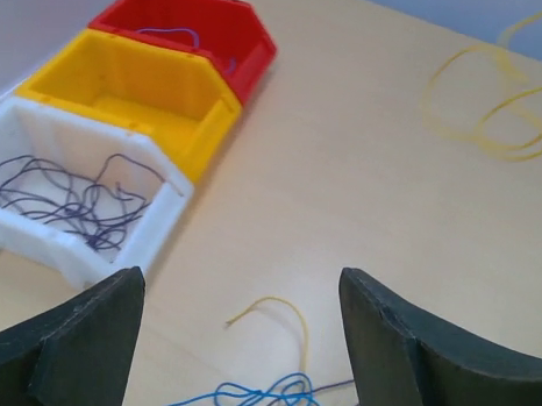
Q: Is the yellow plastic bin at (168,94) located at a straight-line distance greater than 90 centimeters from the gripper's fingertips? (Y/N)
A: N
Q: Would the white plastic bin at (23,127) be too far for the gripper if its fingertips can move just 20 centimeters? (Y/N)
A: Y
